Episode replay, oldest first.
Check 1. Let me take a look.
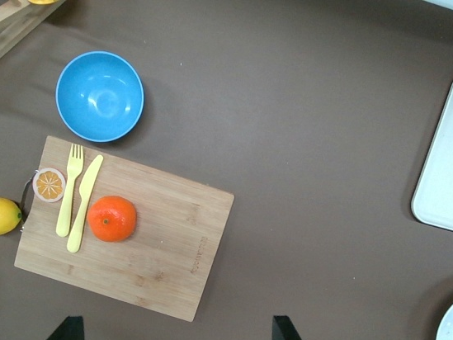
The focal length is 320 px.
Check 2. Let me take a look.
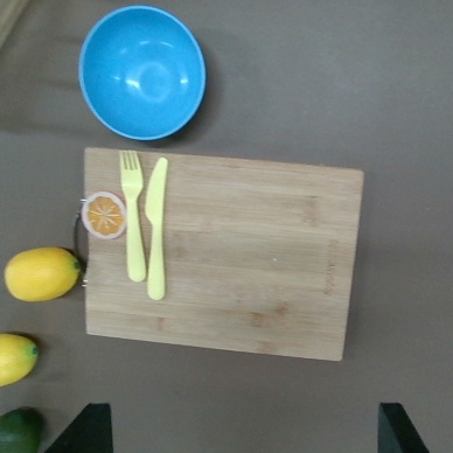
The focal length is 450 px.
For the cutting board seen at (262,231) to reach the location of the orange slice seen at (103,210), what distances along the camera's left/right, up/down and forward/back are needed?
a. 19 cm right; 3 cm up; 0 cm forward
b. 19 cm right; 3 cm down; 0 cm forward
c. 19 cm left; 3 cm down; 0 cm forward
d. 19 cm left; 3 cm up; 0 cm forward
d.
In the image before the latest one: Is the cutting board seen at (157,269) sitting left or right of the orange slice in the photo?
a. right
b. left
a.
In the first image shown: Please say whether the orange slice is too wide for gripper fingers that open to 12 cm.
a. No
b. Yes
a.
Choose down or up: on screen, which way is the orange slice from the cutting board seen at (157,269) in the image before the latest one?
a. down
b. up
b.
